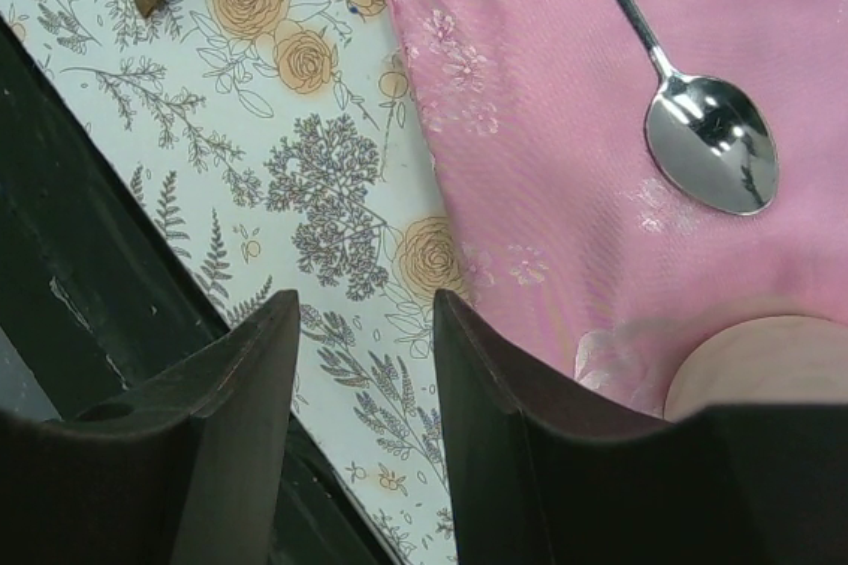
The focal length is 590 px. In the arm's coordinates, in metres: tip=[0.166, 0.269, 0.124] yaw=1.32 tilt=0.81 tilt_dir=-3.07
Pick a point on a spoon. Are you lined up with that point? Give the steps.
Spoon: at (706, 139)
Spot straight below the gripper: (448, 245)
Offset right in the picture ≈ 0.093 m
Offset up in the picture ≈ 0.043 m
Picture right, in the arm's axes = (cos(yaw), sin(yaw)) = (cos(1.32), sin(1.32)) = (0.248, 0.969)
Picture up, in the arm's axes = (-sin(yaw), cos(yaw)) = (-0.969, 0.248)
Move = offset right * picture right + offset up * picture up = 0.093 * (0.248, 0.969) + 0.043 * (-0.969, 0.248) = (-0.019, 0.101) m
New position = tip + move = (0.166, 0.269) + (-0.019, 0.101) = (0.147, 0.370) m
Length of the move = sqrt((-0.019)^2 + 0.101^2) = 0.103 m
Lined up (within 0.02 m)? 0.103 >= 0.02, so no
